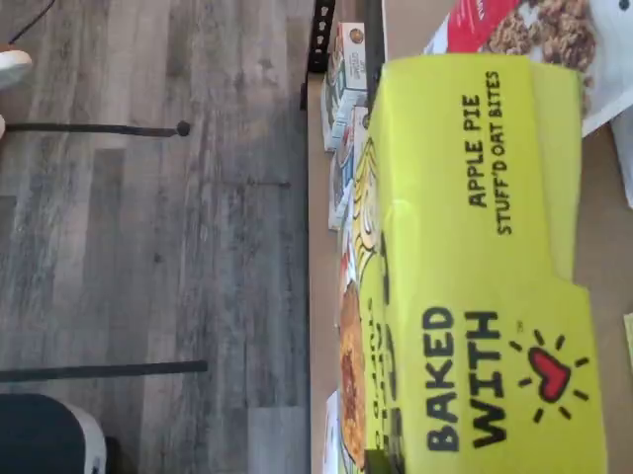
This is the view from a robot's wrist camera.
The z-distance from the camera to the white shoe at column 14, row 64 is 100 cm.
